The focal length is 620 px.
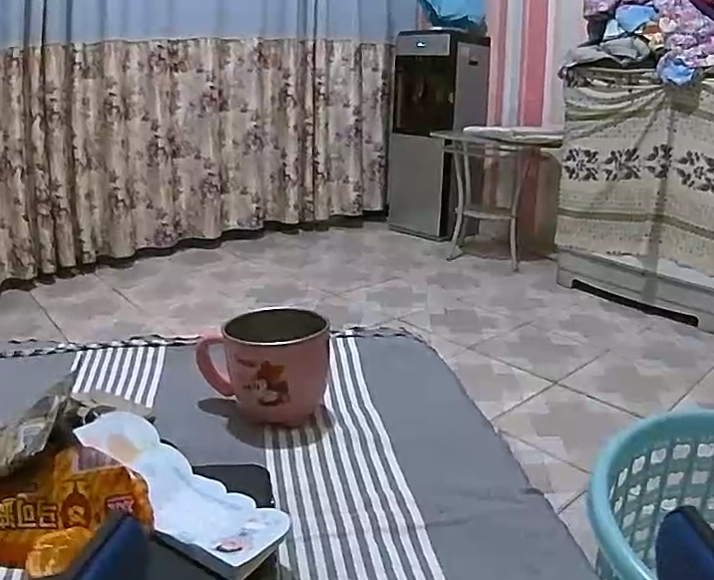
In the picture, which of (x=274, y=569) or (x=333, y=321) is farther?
(x=333, y=321)

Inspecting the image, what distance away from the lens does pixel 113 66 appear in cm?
225.4

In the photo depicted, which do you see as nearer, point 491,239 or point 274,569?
point 274,569

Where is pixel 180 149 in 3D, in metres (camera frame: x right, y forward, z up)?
(-0.773, 2.578, 0.617)

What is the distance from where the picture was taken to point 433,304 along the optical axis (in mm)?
2096

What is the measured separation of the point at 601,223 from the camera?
2.095m

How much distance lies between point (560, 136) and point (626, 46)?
58.6 centimetres

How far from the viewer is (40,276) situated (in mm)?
2352

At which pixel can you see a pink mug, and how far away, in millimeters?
(272, 372), 415 millimeters

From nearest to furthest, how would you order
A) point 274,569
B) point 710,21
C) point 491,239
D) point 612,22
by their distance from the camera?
point 274,569 → point 710,21 → point 612,22 → point 491,239

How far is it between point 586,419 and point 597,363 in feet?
1.105

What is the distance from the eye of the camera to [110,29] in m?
2.196

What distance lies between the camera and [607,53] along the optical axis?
1.926 meters

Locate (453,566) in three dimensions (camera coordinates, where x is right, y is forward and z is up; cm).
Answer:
(5.0, 30.0, -14.6)

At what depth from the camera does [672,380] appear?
1526mm

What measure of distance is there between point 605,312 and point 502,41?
1509 millimetres

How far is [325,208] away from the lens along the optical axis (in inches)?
121.56

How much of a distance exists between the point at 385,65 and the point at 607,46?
1375 mm
